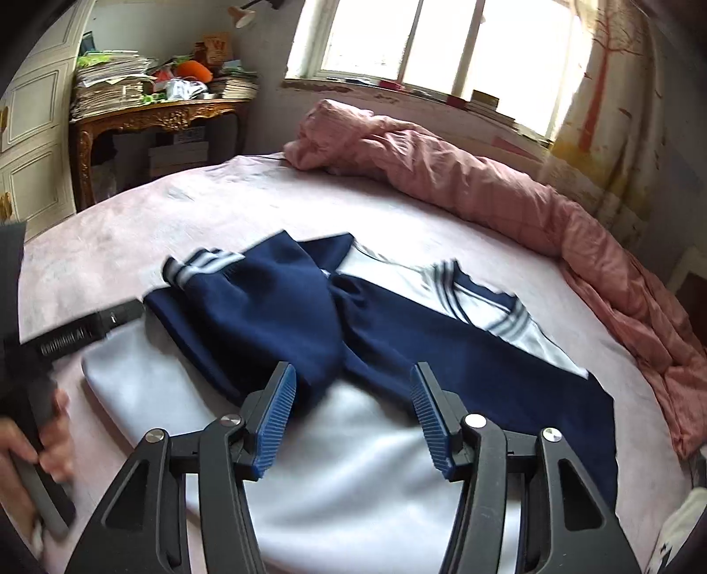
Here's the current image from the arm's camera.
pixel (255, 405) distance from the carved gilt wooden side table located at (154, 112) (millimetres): 1203
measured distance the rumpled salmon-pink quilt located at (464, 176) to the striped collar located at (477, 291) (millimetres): 457
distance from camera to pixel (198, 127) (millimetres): 1055
